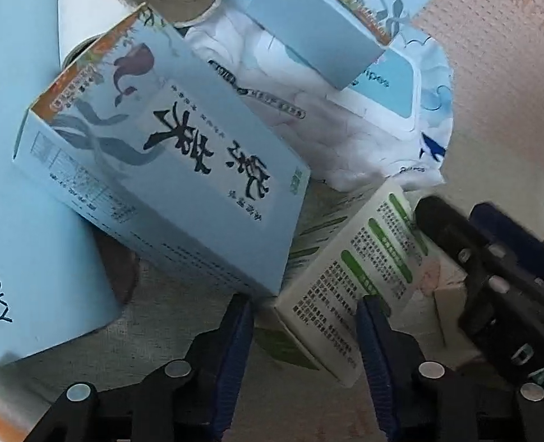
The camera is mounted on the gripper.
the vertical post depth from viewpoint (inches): not in frame
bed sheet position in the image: no bed sheet visible
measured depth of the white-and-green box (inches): 4.9
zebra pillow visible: no
